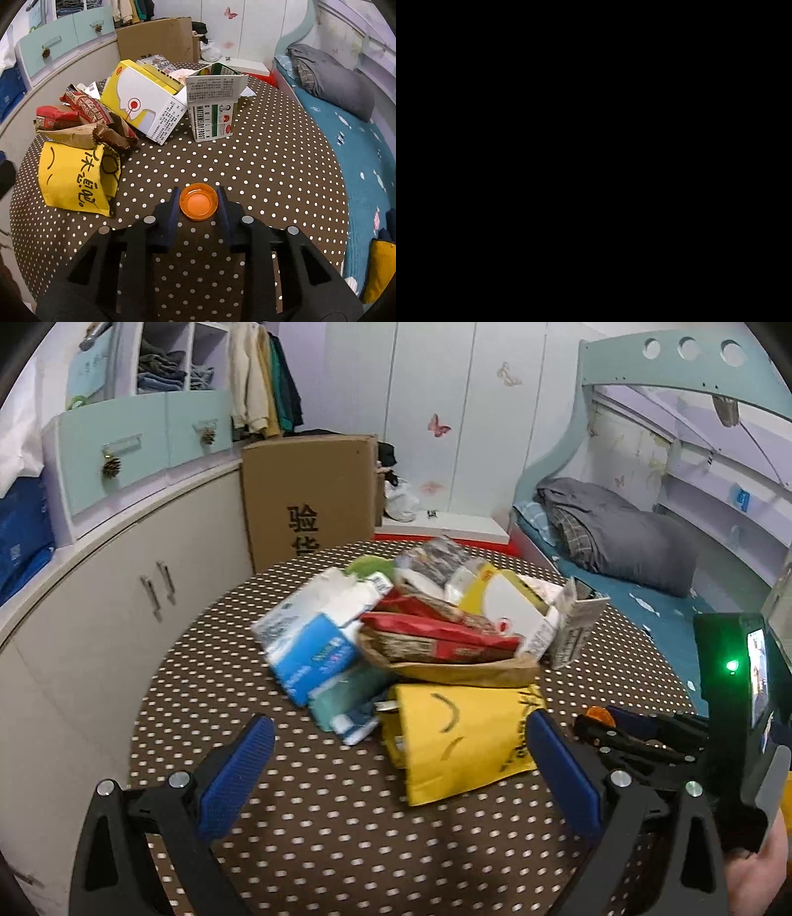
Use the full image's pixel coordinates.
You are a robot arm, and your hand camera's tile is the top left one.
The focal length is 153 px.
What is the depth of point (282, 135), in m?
0.177
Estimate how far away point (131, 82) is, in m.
0.138
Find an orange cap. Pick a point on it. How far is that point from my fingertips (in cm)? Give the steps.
Where the fingertips would meet: at (199, 196), depth ≈ 12.9 cm
Orange cap: at (198, 204), depth ≈ 11.9 cm
Forward = object depth − fingertip depth = 11.9 − 12.9 = -1.0 cm
Right of the fingertips ≈ -0.1 cm
Down from the fingertips ≈ 0.4 cm
Distance = √(forward² + right² + down²) = √((-1.0)² + (-0.1)² + 0.4²) = 1.1 cm
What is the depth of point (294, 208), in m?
0.117
